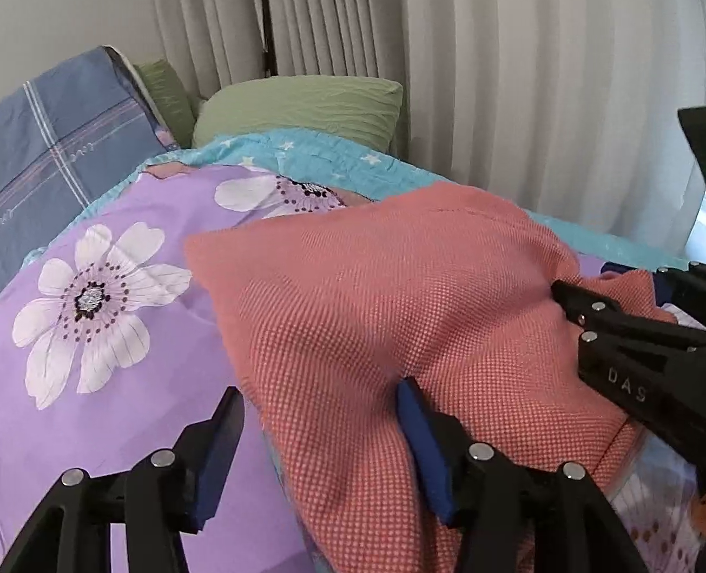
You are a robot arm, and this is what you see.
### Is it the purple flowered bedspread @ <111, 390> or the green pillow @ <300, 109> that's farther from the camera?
The green pillow

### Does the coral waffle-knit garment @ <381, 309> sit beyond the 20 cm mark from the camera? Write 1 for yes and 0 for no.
0

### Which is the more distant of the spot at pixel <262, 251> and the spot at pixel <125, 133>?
The spot at pixel <125, 133>

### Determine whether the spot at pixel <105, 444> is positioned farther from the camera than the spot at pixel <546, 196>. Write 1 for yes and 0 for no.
0

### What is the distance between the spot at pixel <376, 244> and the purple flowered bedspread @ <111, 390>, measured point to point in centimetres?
22.2 cm

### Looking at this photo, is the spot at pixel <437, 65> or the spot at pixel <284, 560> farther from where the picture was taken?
The spot at pixel <437, 65>

